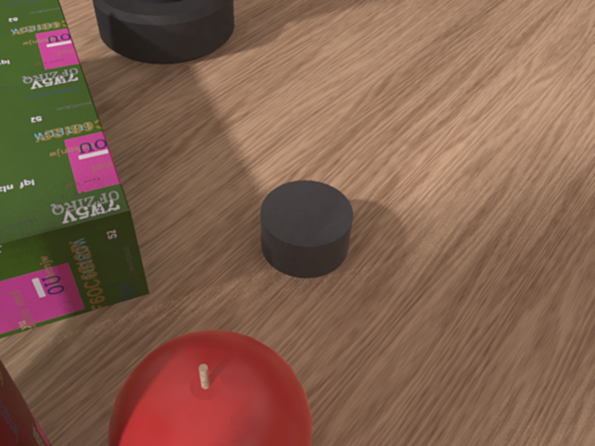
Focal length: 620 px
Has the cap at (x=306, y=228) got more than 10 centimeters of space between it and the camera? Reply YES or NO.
YES
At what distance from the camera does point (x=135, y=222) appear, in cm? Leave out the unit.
31.9
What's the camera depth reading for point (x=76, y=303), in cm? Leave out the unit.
27.2
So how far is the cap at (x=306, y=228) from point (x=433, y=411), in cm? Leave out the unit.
9.7
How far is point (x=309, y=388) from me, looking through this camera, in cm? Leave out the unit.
25.8
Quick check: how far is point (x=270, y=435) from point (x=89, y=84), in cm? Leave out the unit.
29.0
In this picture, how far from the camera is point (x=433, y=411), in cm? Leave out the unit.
25.3
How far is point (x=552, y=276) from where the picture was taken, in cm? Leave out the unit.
30.4
